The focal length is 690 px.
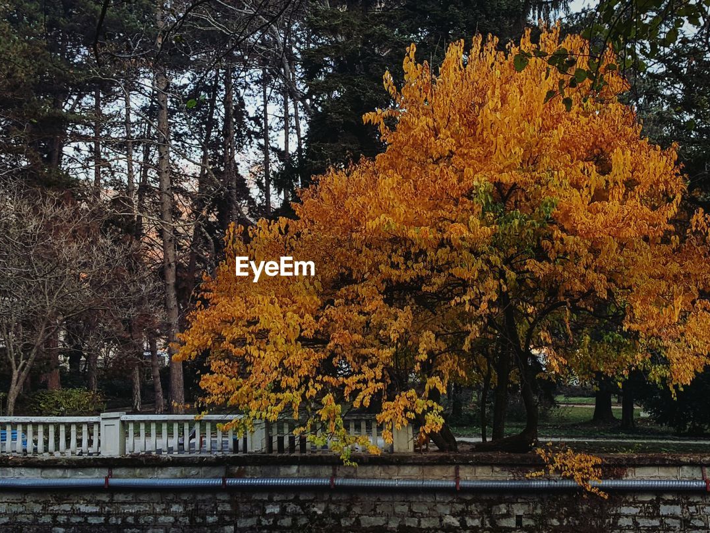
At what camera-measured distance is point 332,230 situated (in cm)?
1135

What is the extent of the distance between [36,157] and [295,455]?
1872 cm

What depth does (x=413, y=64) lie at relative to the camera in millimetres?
10470

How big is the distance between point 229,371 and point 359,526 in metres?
3.21

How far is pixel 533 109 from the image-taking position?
1000 centimetres

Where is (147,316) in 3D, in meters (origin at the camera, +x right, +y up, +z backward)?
(-7.83, -1.91, -25.96)

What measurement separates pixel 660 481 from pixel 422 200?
5622mm

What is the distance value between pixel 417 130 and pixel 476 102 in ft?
3.26

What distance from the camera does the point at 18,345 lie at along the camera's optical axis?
18187mm

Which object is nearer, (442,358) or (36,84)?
(442,358)

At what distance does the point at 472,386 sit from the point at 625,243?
6985 millimetres

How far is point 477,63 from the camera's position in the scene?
35.6 feet

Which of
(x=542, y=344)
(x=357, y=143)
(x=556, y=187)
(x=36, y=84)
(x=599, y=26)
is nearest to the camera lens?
(x=599, y=26)

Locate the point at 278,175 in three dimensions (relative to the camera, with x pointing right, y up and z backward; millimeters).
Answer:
(-2622, 3128, -23598)

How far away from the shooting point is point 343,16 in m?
21.9

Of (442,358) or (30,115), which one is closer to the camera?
(442,358)

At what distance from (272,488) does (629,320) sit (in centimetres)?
606

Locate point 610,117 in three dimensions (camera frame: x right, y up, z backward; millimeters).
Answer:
(3835, 2245, -10445)

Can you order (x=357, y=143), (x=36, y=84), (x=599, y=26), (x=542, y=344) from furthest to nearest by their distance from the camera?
(x=36, y=84)
(x=357, y=143)
(x=542, y=344)
(x=599, y=26)

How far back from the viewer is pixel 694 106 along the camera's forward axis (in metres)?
8.39

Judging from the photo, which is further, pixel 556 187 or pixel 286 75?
pixel 286 75

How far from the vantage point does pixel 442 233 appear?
10157mm

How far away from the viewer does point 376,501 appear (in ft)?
35.8
